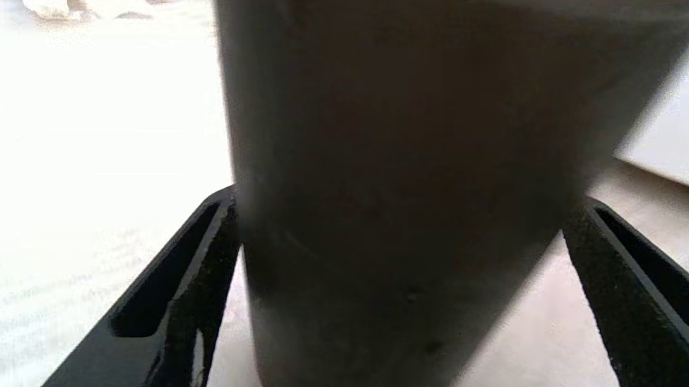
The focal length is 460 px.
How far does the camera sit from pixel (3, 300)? 15.4 centimetres
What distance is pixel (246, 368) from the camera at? 14.1 centimetres
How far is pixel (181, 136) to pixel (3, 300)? 11.6 centimetres
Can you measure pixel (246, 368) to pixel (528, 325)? 10.1 centimetres
